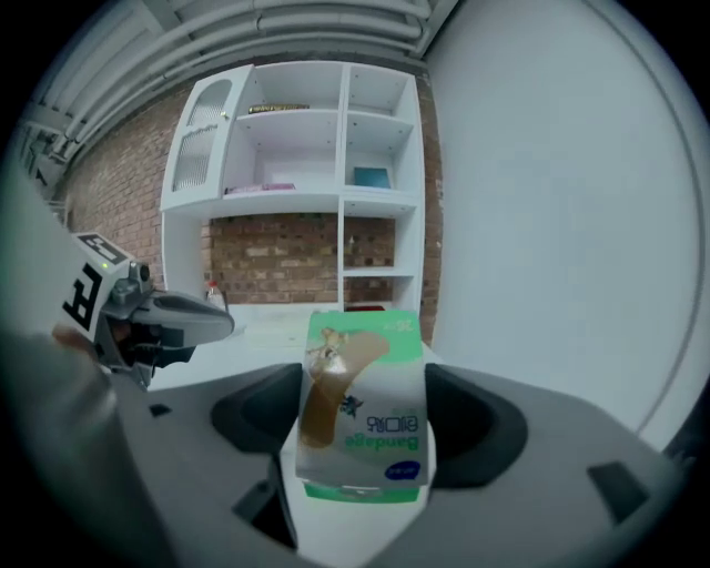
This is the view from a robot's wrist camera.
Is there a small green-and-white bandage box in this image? Yep.
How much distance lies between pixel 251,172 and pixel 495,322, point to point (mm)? 1242 millimeters.
